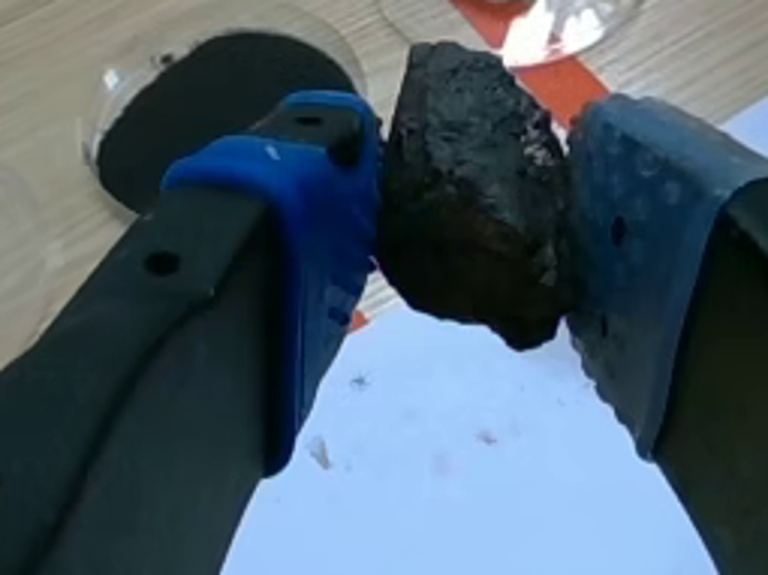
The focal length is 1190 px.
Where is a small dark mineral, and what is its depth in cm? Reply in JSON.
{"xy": [471, 164], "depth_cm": 12.9}
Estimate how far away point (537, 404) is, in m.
0.295
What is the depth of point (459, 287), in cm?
13.1
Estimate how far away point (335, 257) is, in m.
0.126
